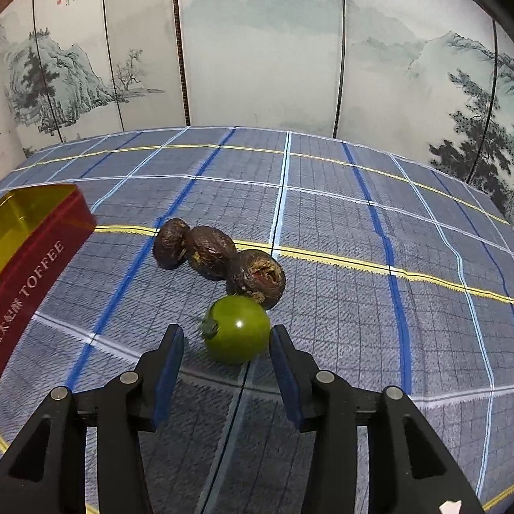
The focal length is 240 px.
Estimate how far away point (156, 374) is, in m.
0.078
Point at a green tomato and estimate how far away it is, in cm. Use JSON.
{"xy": [234, 327], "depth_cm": 11.2}
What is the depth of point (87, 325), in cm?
15.1
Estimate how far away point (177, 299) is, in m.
0.165
